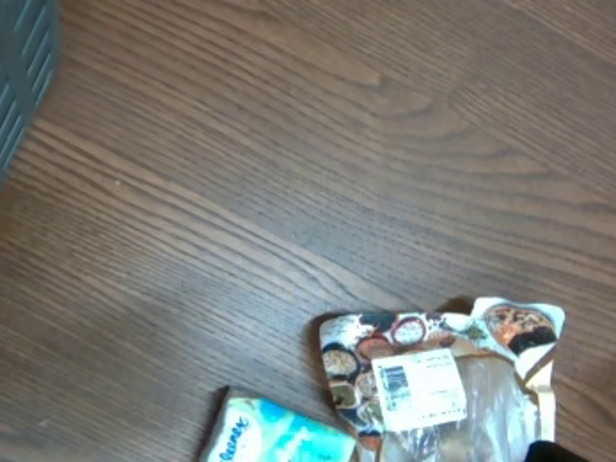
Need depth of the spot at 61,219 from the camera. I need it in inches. Maybe 12.3 in.
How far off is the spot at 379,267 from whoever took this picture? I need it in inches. Depth: 14.3 in.
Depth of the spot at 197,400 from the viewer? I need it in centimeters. Roughly 32.4 cm.
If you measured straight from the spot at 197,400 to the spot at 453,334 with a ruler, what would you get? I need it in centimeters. That's roughly 15.4 cm.
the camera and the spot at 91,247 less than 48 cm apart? Yes
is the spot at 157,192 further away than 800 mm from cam No
